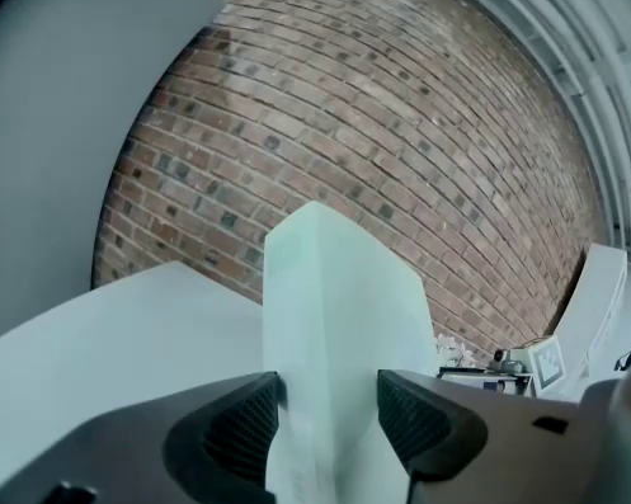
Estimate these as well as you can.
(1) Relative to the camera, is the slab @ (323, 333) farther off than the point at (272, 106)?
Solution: Nope
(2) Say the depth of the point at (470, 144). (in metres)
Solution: 0.497 m from the camera.
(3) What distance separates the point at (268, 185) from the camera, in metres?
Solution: The point at (268, 185) sits about 0.509 m away.
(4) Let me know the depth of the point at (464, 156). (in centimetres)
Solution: It's roughly 50.3 cm from the lens.
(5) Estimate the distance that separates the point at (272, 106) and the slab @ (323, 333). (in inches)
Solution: About 23.9 in, straight-line.
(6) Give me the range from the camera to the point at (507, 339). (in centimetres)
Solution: The depth is 62.6 cm.
